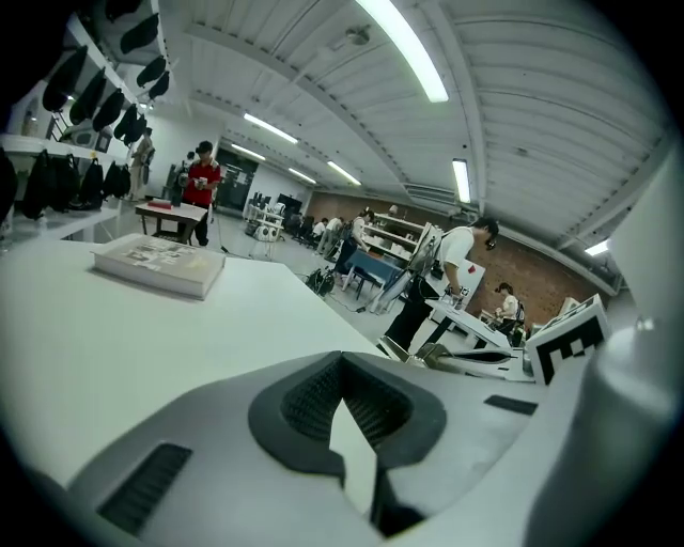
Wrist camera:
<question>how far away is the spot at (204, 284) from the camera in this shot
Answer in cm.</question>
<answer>24.0 centimetres.</answer>
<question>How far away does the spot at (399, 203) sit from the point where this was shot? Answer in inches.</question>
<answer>170.5 inches.</answer>
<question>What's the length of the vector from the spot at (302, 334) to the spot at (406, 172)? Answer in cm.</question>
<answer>427.9 centimetres.</answer>
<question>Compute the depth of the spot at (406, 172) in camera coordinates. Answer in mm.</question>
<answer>3318 millimetres.</answer>
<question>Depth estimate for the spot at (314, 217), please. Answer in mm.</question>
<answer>5330 millimetres.</answer>
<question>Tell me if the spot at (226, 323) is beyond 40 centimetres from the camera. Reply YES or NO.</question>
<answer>NO.</answer>
